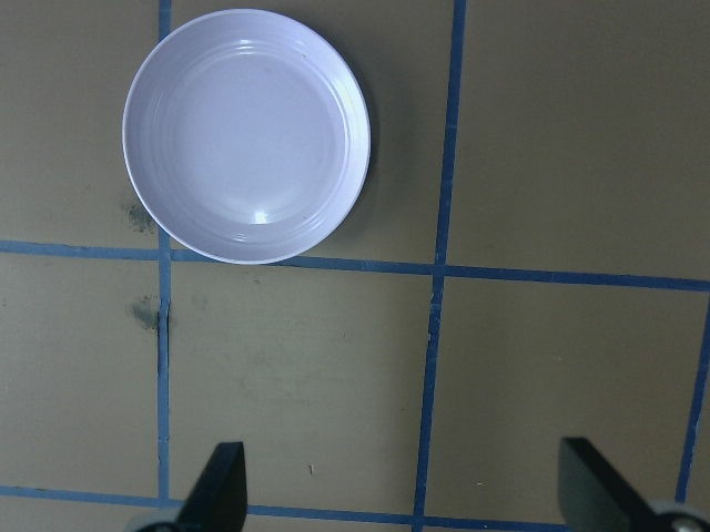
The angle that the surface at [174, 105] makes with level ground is 22 deg.
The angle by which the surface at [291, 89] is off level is 2 deg.
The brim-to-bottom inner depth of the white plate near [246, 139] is 0.9 inches.
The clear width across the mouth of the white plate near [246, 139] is 7.4 inches.
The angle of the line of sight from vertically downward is 9 deg.
